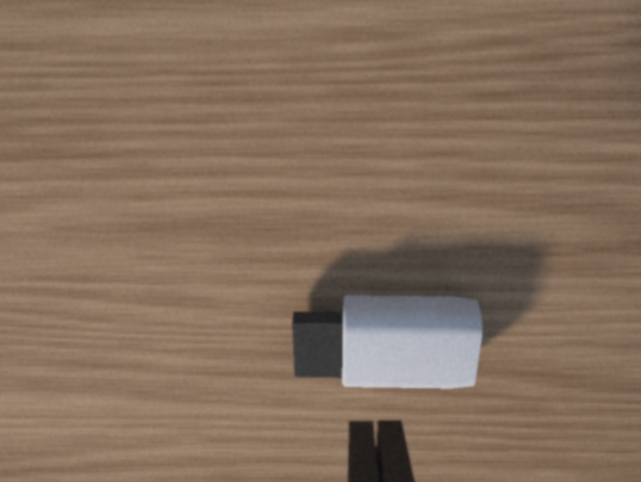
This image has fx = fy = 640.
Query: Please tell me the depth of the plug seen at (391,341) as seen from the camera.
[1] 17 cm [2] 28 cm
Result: 1
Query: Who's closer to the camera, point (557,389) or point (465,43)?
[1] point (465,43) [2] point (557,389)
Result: 1
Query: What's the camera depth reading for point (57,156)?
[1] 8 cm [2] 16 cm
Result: 2
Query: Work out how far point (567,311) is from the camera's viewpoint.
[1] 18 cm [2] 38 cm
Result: 1
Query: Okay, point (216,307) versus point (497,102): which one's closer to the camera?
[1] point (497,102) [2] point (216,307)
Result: 1
